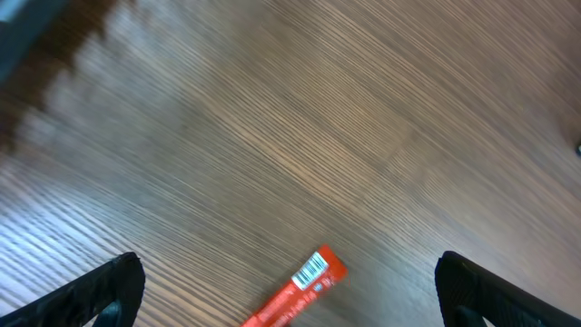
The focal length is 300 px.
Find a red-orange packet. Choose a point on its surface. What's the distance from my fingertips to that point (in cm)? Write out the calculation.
Where the fingertips would meet: at (289, 269), depth ≈ 9.5 cm
Red-orange packet: at (321, 272), depth ≈ 26.3 cm
Ahead = object depth - fingertip depth = 26.3 - 9.5 = 16.8 cm
Right of the fingertips ≈ 2.7 cm
Down from the fingertips ≈ 6.3 cm
Distance = √(ahead² + right² + down²) = √(16.8² + 2.7² + 6.3²) = 18.1 cm
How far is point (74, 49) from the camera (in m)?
0.226
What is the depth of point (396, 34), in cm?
25.9
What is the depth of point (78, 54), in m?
0.227
